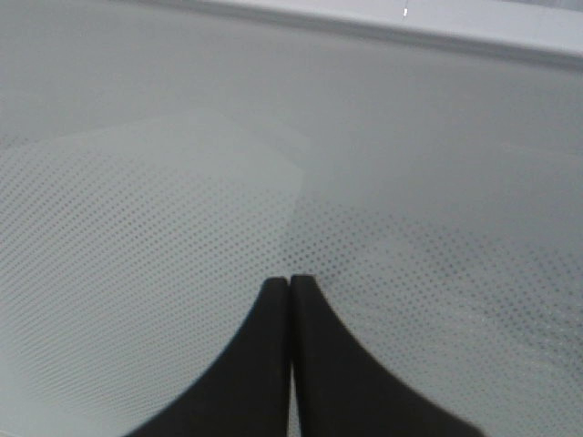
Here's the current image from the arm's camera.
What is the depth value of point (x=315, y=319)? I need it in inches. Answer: 3.7 in
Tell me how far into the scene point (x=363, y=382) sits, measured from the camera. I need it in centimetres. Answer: 7.1 cm
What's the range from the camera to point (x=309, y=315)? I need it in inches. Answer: 3.7 in
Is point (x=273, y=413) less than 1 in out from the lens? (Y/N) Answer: N
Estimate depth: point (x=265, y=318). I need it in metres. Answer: 0.094 m
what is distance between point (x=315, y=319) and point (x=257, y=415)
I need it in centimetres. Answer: 3.2 cm
